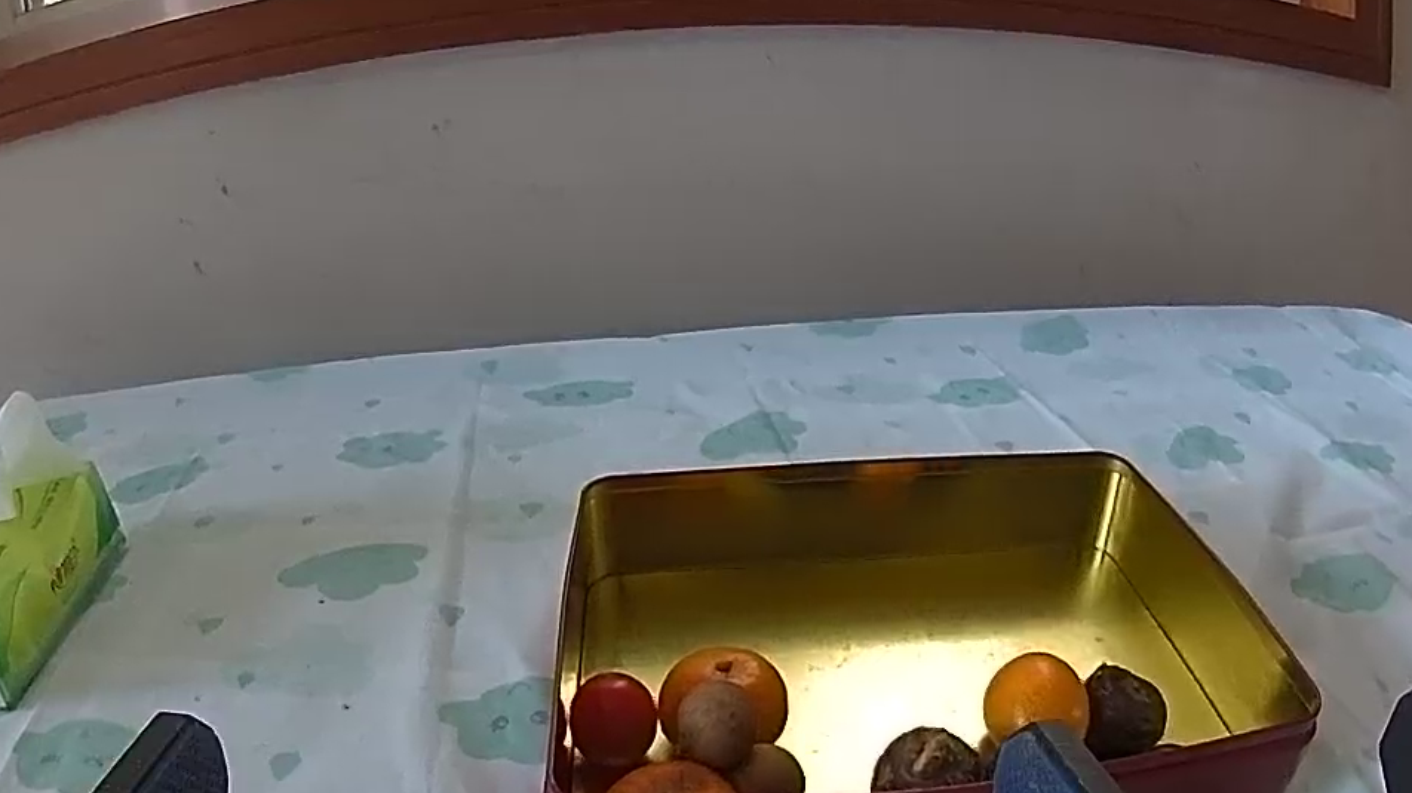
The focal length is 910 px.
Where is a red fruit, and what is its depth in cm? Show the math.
Location: (616, 707)
Endpoints: (612, 672), (612, 762)
Apparent size = 762 − 672 = 90 px
Physical size ≈ 3.0 cm
Depth = focal length × physical size ÷ apparent size = 910 × 3.0 ÷ 90 = 30.3 cm
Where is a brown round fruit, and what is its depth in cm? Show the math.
Location: (681, 781)
Endpoints: (612, 785), (726, 780)
Apparent size = √((726 − 612)² + (785 − 780)²) = 114 px
Physical size ≈ 3.2 cm
Depth = focal length × physical size ÷ apparent size = 910 × 3.2 ÷ 114 = 25.5 cm
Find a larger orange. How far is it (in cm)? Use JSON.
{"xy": [1036, 687], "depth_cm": 26.7}
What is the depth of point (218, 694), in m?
0.335
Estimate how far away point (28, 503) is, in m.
0.361
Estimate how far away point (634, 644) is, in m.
0.355
